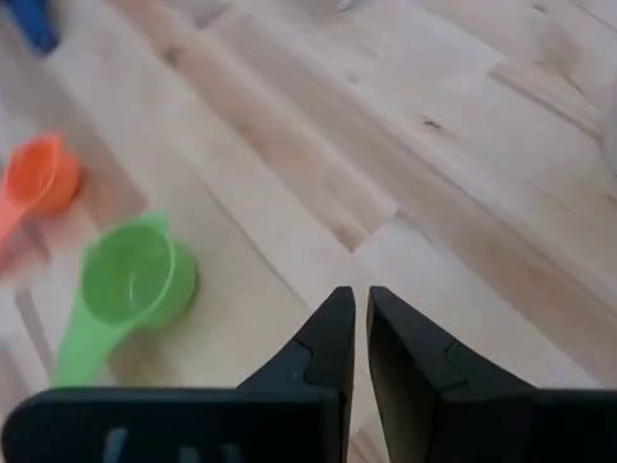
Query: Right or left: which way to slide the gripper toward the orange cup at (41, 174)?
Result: left
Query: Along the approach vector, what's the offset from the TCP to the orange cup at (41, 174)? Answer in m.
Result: 0.238
